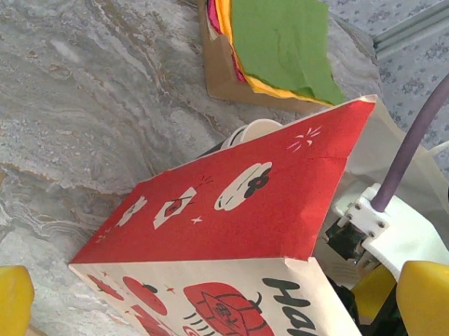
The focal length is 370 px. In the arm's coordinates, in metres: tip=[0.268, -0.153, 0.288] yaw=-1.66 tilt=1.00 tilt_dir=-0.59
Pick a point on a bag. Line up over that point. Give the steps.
Bag: pixel (212, 258)
Where the gripper would land: (11, 289)
Offset right in the picture ≈ 0.041 m
Offset up in the picture ≈ 0.013 m
Picture right, in the arm's axes = (cos(yaw), sin(yaw)) = (cos(-1.66), sin(-1.66)) = (-0.089, -0.996)
Picture up, in the arm's axes = (-sin(yaw), cos(yaw)) = (0.996, -0.089)
Move = offset right × picture right + offset up × picture up = 0.041 × (-0.089, -0.996) + 0.013 × (0.996, -0.089) = (0.009, -0.042) m
New position = tip + move = (0.268, -0.153) + (0.009, -0.042) = (0.277, -0.195) m
Distance to move = √(0.009² + (-0.042)²) = 0.043 m
Lined up before moving (within 0.02 m)? 0.043 ≥ 0.02, so no
